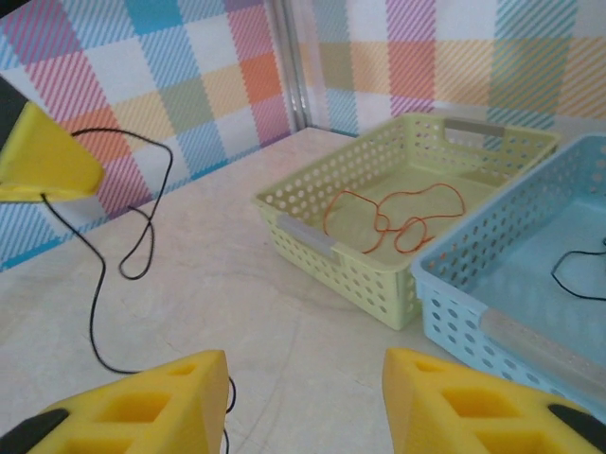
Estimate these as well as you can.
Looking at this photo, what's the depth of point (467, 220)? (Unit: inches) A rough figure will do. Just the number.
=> 12
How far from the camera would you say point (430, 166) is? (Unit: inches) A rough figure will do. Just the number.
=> 21
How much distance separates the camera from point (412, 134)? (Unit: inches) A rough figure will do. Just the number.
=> 21
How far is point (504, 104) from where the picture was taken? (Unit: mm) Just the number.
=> 501
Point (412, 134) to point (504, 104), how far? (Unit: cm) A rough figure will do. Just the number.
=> 12
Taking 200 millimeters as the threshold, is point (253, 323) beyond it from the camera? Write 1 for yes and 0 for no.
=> 1
